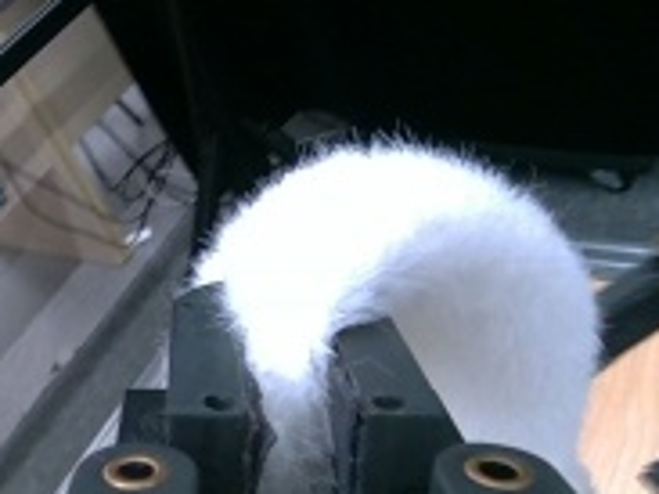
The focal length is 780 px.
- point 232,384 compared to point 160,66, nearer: Point 232,384.
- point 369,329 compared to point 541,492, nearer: Point 541,492.
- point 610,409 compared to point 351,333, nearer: Point 351,333.
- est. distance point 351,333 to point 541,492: 3.5 cm.
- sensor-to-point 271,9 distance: 168.5 cm.
